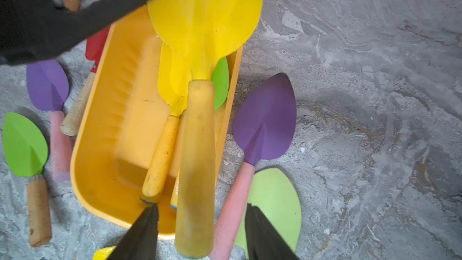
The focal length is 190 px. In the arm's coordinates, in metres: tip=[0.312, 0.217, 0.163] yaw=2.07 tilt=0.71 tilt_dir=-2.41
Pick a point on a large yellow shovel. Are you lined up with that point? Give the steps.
Large yellow shovel: pixel (207, 2)
Spot straight below the gripper: (209, 208)
Offset right in the picture ≈ 0.001 m
Offset up in the picture ≈ 0.115 m
Picture right, in the arm's axes = (cos(yaw), sin(yaw)) = (cos(2.07), sin(2.07)) = (-0.479, 0.878)
Picture up, in the arm's axes = (-sin(yaw), cos(yaw)) = (-0.878, -0.479)
Move = offset right · picture right + offset up · picture up = 0.001 · (-0.479, 0.878) + 0.115 · (-0.878, -0.479) = (-0.101, -0.054) m
Goal = tip + move = (0.312, 0.217) + (-0.101, -0.054) = (0.211, 0.163) m
Length of the move = √((-0.101)² + (-0.054)²) = 0.115 m
Lined up (within 0.02 m)? 0.115 ≥ 0.02, so no
